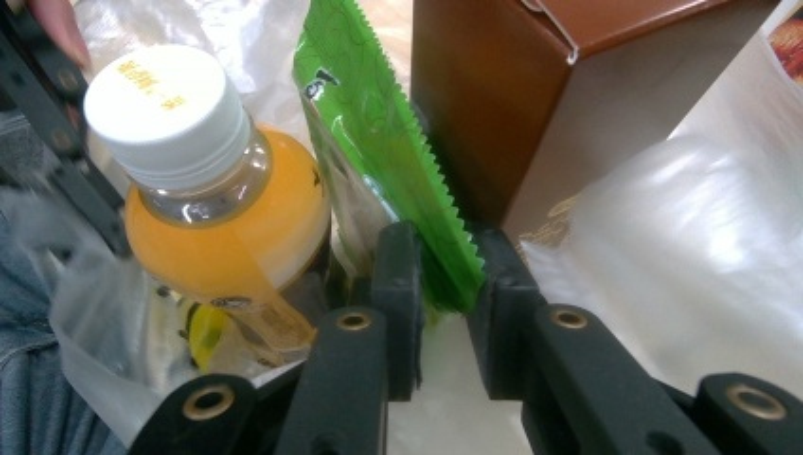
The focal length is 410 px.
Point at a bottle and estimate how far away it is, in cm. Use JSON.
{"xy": [226, 203], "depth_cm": 10.3}
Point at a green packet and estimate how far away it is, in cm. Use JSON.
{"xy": [383, 177], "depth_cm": 10.1}
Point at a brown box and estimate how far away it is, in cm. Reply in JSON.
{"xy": [559, 82], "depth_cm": 7.9}
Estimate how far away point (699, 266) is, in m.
0.246
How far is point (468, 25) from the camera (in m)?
0.095
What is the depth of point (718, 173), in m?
0.269
